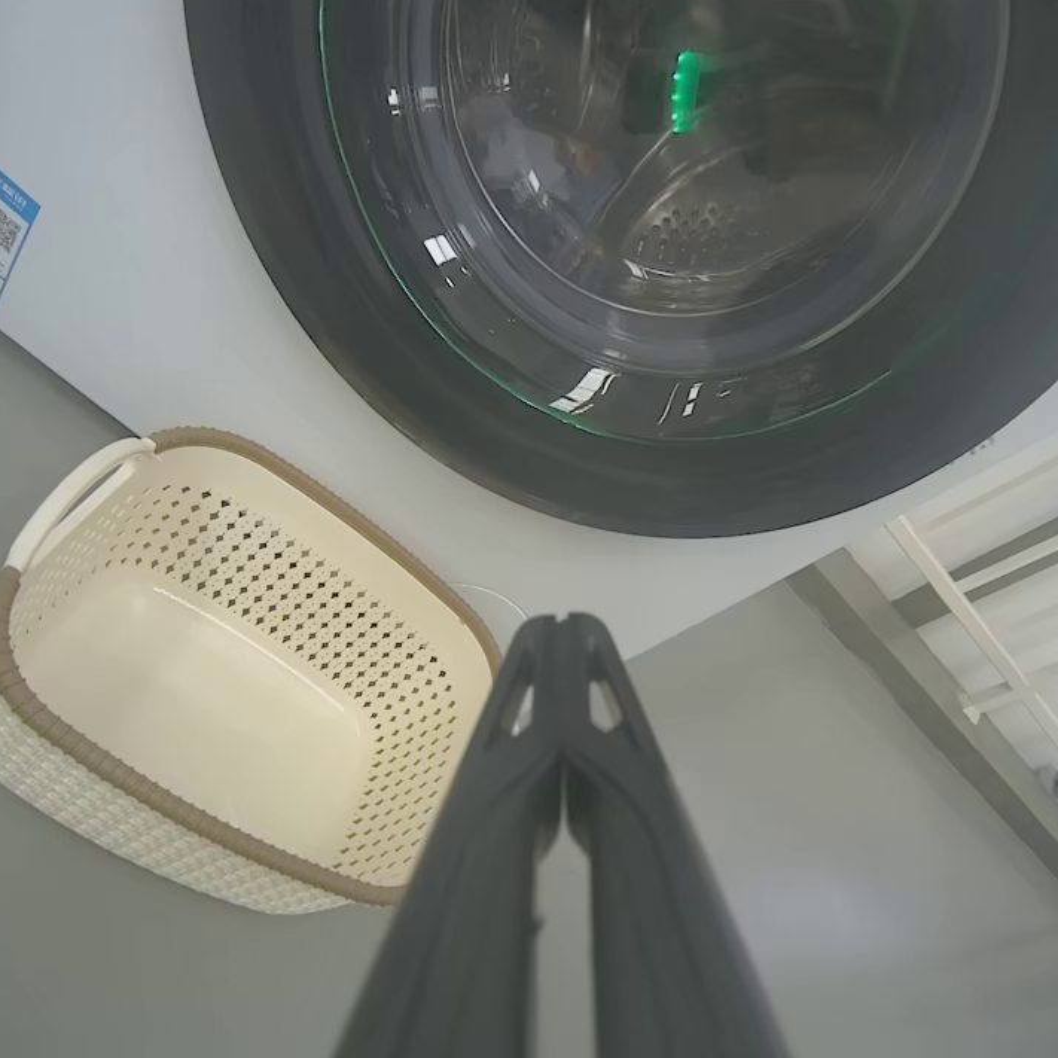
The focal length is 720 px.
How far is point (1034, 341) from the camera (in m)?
0.352
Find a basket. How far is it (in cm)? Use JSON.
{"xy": [234, 676], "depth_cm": 51.3}
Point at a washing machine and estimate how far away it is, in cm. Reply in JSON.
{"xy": [637, 267], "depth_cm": 43.3}
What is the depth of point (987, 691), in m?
1.715
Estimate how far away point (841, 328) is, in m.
0.389
